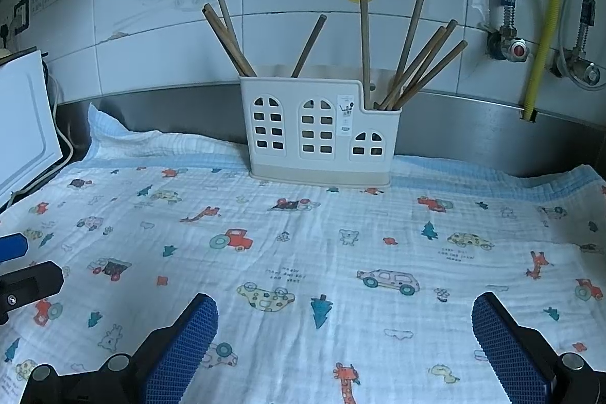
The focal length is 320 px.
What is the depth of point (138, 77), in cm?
45.5
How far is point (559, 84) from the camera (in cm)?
39.9
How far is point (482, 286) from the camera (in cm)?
26.9
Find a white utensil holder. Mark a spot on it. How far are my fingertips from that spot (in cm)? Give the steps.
Where the fingertips would meet: at (344, 294), depth ≈ 12.9 cm
White utensil holder: at (310, 130), depth ≈ 36.8 cm
Forward = object depth - fingertip depth = 36.8 - 12.9 = 23.9 cm
Right of the fingertips ≈ -3.8 cm
Down from the fingertips ≈ -12.8 cm
Total distance = √(forward² + right² + down²) = √(23.9² + (-3.8)² + (-12.8)²) = 27.4 cm
